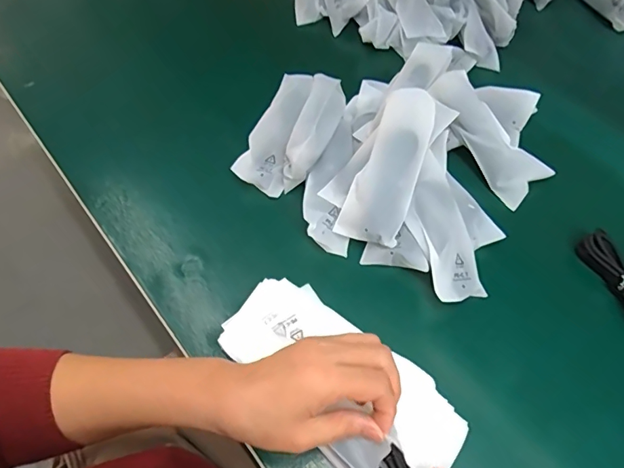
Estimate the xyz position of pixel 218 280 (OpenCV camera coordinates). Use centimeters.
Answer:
(-8.9, 4.4, 43.5)

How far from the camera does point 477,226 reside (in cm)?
43.9

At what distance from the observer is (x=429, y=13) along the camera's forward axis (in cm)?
57.9

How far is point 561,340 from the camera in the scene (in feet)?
1.353

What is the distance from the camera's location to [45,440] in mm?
320

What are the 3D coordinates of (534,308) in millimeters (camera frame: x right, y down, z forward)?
(208, 70, 428)

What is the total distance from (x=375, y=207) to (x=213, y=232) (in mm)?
163

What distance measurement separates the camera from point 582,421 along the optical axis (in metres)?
0.378

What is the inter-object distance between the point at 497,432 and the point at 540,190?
0.820 ft

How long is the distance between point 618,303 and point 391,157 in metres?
0.250

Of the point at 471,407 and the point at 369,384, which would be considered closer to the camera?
the point at 369,384

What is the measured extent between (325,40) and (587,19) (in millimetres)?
362

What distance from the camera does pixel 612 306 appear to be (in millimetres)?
423

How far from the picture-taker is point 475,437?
362 millimetres

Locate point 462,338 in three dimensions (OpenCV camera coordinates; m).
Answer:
(0.136, 0.095, 0.414)

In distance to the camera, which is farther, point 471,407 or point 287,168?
point 287,168

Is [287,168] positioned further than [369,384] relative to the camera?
Yes

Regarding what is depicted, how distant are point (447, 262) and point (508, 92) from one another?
0.628 feet

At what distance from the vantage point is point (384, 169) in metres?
0.433

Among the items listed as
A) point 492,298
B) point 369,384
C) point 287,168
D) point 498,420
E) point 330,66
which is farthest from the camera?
point 330,66

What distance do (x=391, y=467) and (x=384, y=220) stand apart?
206mm

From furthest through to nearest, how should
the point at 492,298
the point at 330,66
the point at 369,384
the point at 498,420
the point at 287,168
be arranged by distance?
the point at 330,66 > the point at 287,168 > the point at 492,298 > the point at 498,420 > the point at 369,384

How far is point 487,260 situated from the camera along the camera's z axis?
17.56 inches
